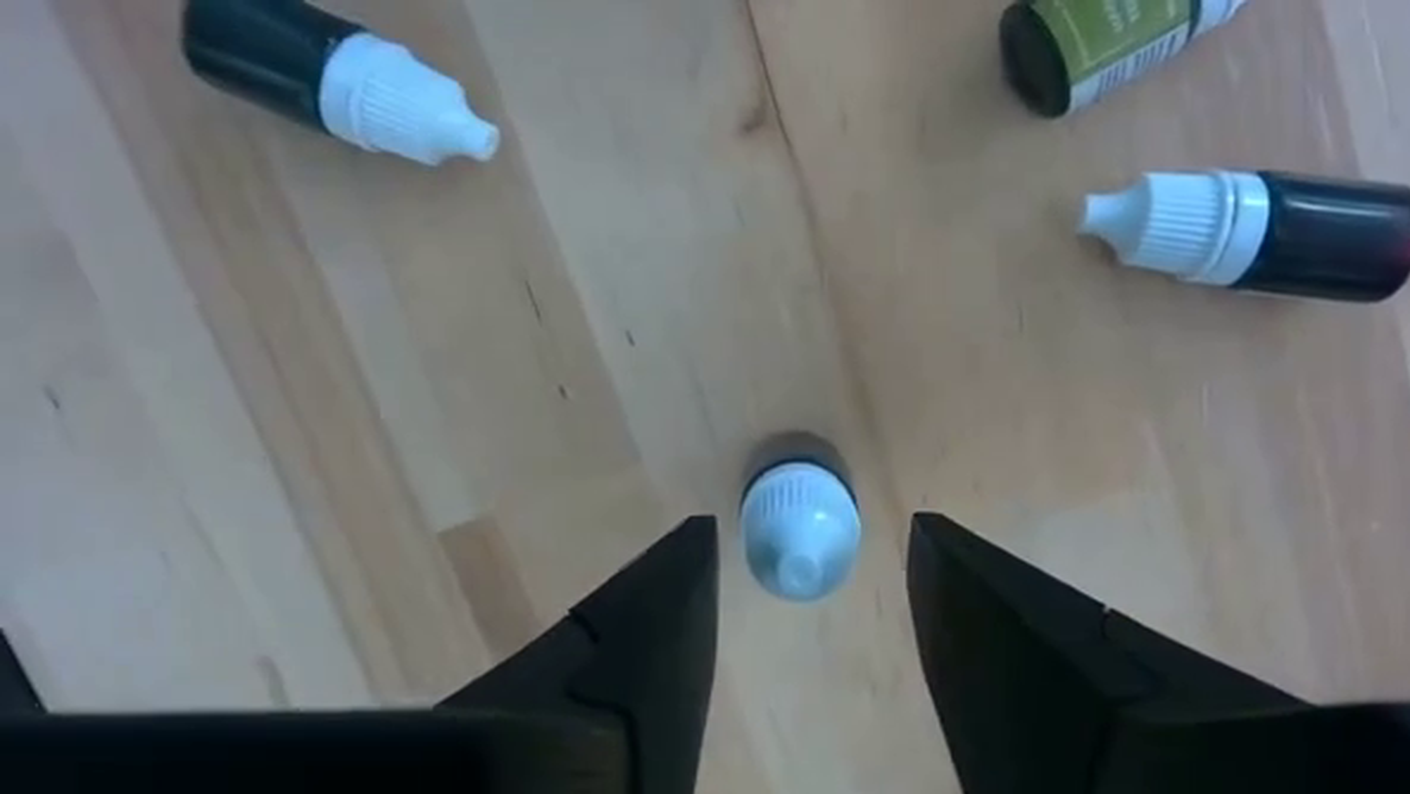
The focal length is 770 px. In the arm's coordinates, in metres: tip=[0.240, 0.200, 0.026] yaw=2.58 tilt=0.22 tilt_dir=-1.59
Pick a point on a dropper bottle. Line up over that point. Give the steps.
Dropper bottle: pixel (797, 524)
Where the gripper would land: (828, 556)
Gap right in the picture ~ -0.004 m
Gap up in the picture ~ 0.007 m
Picture right, in the arm's axes = (cos(yaw), sin(yaw)) = (cos(2.58), sin(2.58)) = (-0.846, 0.533)
Picture up, in the arm's axes = (-sin(yaw), cos(yaw)) = (-0.533, -0.846)
Move = gap right * picture right + gap up * picture up = -0.004 * (-0.846, 0.533) + 0.007 * (-0.533, -0.846) = (0.000, -0.008) m
Target = tip + move = (0.240, 0.200) + (0.000, -0.008) = (0.240, 0.192) m
Distance to move = sqrt(0.000**2 + (-0.008)**2) = 0.008 m
Lined up already (within 0.02 m)? 0.008 < 0.02, so yes
